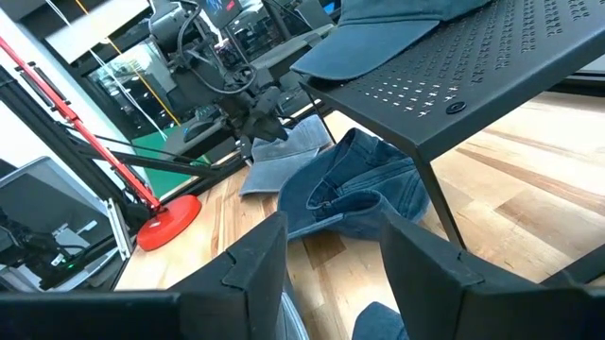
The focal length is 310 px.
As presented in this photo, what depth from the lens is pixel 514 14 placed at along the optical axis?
216mm

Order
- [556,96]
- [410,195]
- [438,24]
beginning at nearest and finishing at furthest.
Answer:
[438,24] → [410,195] → [556,96]

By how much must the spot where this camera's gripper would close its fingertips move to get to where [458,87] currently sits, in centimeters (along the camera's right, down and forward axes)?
(7.2, -6.4, 5.6)

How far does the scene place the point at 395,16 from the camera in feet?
0.954

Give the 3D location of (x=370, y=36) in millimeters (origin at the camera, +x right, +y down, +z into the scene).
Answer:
(61, -132, 299)

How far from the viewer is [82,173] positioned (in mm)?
684

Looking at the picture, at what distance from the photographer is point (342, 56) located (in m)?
0.303

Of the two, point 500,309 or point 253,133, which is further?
point 253,133

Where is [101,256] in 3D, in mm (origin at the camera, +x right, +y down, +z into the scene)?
(-527, 220, 769)

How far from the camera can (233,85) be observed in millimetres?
481

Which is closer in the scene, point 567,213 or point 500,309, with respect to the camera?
point 500,309

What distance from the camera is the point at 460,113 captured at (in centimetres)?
14.5

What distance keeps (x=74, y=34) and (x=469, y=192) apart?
4.427m

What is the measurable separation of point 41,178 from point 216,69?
190.0 cm

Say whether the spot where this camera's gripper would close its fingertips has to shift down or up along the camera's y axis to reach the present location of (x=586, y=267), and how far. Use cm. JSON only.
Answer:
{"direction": "down", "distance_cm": 4.9}

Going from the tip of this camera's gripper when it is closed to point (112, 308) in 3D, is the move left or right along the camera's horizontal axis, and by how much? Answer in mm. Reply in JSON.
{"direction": "left", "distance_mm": 33}

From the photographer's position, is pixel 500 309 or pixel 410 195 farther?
pixel 410 195

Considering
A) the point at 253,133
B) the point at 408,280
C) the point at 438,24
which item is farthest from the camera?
the point at 253,133

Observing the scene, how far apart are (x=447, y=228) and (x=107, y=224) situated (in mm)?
2268

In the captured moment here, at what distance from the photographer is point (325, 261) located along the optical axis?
34.3cm

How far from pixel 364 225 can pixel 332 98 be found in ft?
0.425

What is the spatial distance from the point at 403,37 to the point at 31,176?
2.176m

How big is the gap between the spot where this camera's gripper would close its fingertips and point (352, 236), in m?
0.244

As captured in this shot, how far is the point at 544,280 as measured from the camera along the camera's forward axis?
0.709 feet

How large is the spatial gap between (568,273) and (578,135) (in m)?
0.171

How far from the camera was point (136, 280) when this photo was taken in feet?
1.788

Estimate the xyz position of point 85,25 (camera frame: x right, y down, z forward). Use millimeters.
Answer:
(-2545, -1658, 3442)
